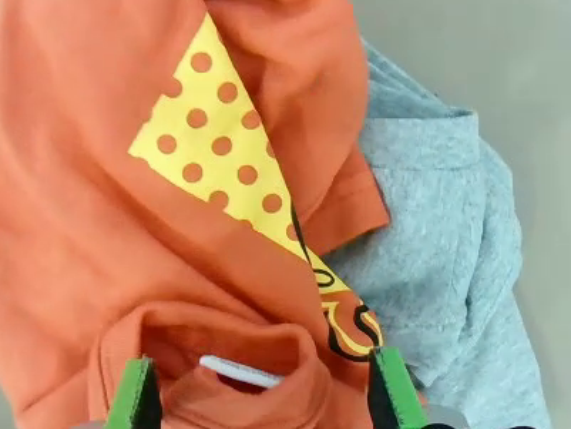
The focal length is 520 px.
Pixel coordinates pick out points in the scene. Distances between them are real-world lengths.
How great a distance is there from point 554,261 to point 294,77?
15.3 cm

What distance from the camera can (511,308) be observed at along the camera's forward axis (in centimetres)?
21.5

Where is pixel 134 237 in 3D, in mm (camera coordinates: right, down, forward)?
(-49, 7, 161)

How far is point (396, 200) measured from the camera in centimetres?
17.8

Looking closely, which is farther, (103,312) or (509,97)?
(509,97)

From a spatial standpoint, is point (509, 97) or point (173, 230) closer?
point (173, 230)

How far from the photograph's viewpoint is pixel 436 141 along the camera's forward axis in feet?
0.575

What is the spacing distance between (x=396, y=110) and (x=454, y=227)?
5.0 centimetres

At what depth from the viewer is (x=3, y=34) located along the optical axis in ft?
0.452

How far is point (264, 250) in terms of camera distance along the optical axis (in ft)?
0.546

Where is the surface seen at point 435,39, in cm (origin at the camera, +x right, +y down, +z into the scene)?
(6.4, -7.4, 20.4)

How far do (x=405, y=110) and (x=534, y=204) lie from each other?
7.8 centimetres

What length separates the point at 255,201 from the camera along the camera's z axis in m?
0.164

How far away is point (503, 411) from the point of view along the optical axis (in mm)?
221

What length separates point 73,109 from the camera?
14.8 cm

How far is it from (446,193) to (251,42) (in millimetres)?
85

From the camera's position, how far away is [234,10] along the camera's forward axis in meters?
0.150

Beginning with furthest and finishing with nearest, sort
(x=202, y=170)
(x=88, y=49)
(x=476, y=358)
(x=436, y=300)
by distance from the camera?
(x=476, y=358), (x=436, y=300), (x=202, y=170), (x=88, y=49)

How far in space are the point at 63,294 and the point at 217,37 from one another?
101 millimetres

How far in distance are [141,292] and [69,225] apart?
33 millimetres

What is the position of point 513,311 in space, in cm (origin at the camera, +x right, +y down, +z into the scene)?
(10.4, 4.4, 21.6)

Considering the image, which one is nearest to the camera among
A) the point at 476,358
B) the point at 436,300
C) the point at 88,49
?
the point at 88,49
